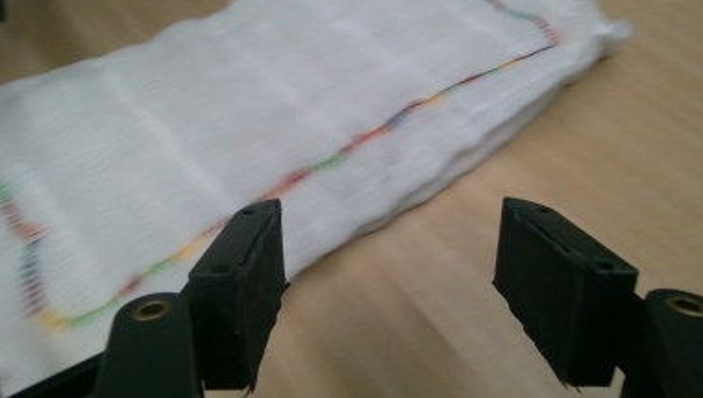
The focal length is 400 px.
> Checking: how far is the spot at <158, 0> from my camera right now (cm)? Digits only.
21.5
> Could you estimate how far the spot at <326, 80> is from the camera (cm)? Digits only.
17.7
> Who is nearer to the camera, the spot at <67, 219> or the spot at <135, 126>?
spot at <67, 219>
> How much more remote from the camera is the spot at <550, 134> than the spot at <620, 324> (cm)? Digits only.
10.1
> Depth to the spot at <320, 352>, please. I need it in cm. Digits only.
12.4
